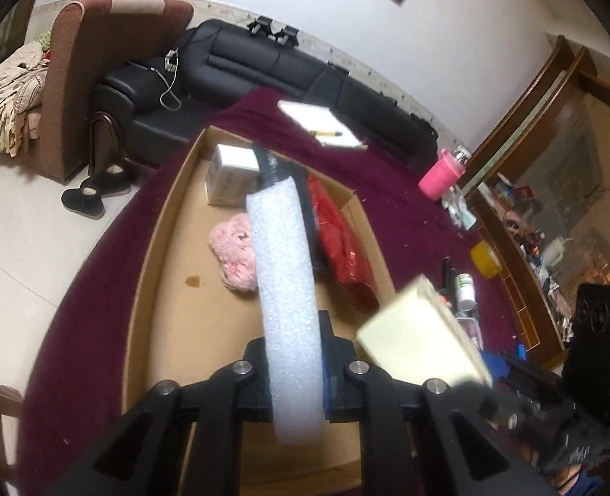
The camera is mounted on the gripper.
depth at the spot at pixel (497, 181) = 47 inches
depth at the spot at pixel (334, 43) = 48 inches
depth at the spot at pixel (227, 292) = 7 inches
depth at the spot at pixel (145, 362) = 4 inches
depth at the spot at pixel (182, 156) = 10 inches
